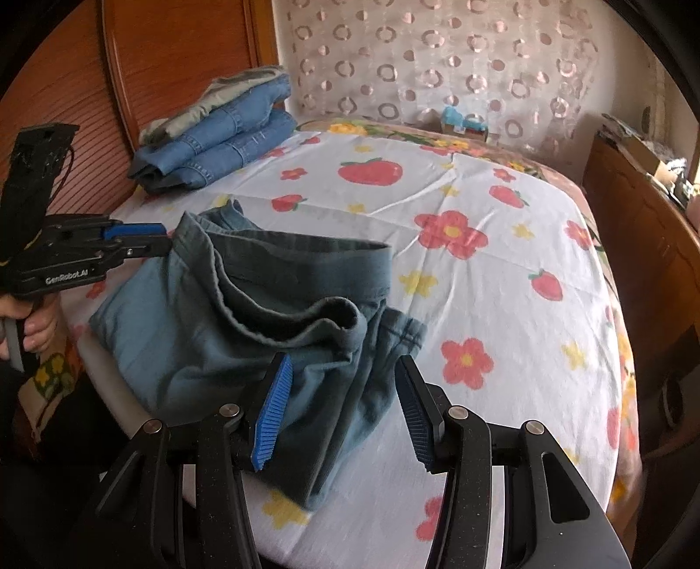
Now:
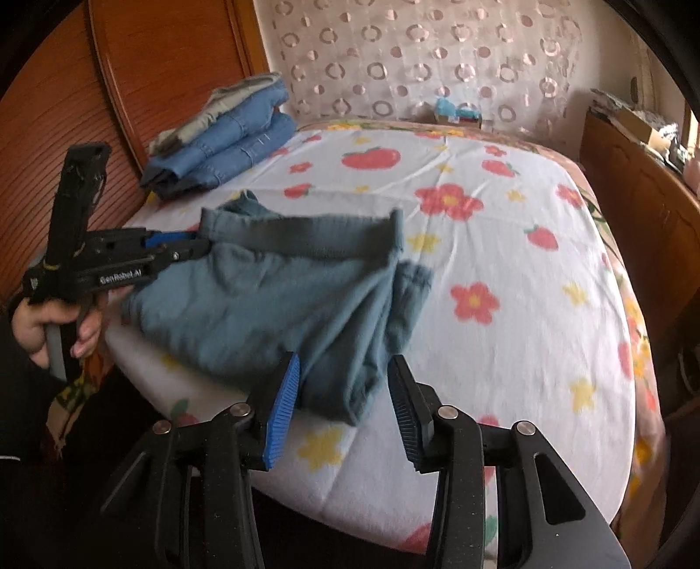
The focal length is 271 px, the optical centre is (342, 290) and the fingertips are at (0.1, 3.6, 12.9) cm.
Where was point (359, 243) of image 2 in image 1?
[346, 278]
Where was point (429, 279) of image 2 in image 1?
[420, 337]
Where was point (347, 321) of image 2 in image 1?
[324, 376]
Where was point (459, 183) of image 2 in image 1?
[463, 210]
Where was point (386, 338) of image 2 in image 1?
[363, 405]
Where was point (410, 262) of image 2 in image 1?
[401, 314]
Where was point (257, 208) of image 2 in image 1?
[240, 220]
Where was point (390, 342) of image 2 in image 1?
[366, 411]
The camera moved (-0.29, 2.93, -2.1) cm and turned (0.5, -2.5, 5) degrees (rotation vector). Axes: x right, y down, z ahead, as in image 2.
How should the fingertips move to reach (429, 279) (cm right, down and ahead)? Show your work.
Same point in image 1: (420, 337)
Lens distortion: small
Corrected for the turn = (420, 337) rotated by (-0.5, 2.5, -5) degrees = (437, 333)
Disparity in y = 333 - 279 = 54 px
Pixels from centre = 333 - 290 = 43 px
Depth = (focal length · move down - pixels from centre · move ahead) / disparity = (271 · 2.93 - 43 · (-2.1)) / 54 = (794.03 - (-90.3)) / 54 = 884.33 / 54 = 16.4 cm
Right of the camera = (x - centre x) · depth / focal length = (429 - 342) · 16.4 / 271 = 5.3 cm
Down from the camera = (y - centre y) · depth / focal length = (279 - 290) · 16.4 / 271 = -0.7 cm
From the fingertips = (right, down, depth) - fingertips = (5.3, -0.7, 16.4) - (0.1, 3.6, 12.9) = (5.2, -4.3, 3.5) cm
Would the fingertips close on that exact spot? no
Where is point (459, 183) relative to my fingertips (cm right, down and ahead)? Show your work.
Same point in image 1: (463, 210)
Lens distortion: too large to triangulate
Estimated depth ≈ 25.9 cm
Right of the camera ≈ 12.7 cm
Down from the camera ≈ -11.7 cm
From the fingertips = (right, down, depth) - fingertips = (12.7, -11.7, 25.9) - (0.1, 3.6, 12.9) = (12.6, -15.3, 13.0) cm
Would the fingertips close on that exact spot? no
